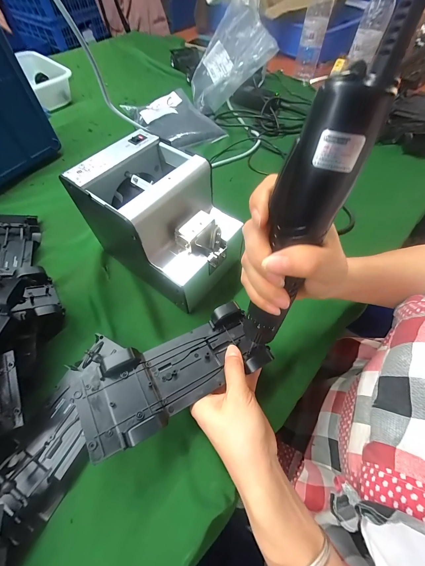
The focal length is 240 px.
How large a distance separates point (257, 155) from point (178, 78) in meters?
0.466

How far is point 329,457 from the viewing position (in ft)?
0.983

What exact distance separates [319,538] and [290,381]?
0.132 m

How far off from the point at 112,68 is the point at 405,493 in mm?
1187

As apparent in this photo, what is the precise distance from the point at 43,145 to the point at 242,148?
0.421m

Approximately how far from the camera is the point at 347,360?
40.0cm

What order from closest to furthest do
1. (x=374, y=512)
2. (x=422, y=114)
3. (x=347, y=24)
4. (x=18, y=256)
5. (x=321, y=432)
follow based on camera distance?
1. (x=374, y=512)
2. (x=321, y=432)
3. (x=18, y=256)
4. (x=422, y=114)
5. (x=347, y=24)

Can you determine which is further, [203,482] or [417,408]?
[203,482]

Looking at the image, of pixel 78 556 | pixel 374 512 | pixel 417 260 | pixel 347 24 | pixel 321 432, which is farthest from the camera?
pixel 347 24

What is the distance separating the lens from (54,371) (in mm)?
295

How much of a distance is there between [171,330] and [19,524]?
8.85 inches

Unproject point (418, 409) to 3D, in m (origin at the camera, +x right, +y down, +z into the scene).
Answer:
(0.158, 0.097, 0.183)

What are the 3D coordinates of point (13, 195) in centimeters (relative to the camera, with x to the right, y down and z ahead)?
(-39.1, -17.1, 47.0)

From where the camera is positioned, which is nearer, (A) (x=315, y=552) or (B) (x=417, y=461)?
(B) (x=417, y=461)

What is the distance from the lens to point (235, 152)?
53.7 centimetres

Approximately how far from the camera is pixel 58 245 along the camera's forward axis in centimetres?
40.6

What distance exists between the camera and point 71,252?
15.60 inches

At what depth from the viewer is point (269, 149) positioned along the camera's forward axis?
1.756ft

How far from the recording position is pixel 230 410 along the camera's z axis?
0.219m

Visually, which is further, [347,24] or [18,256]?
[347,24]

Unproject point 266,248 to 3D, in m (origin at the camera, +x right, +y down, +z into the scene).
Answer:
(0.037, -0.024, 0.167)

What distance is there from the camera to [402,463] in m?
0.163

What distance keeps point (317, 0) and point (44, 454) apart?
1142 mm
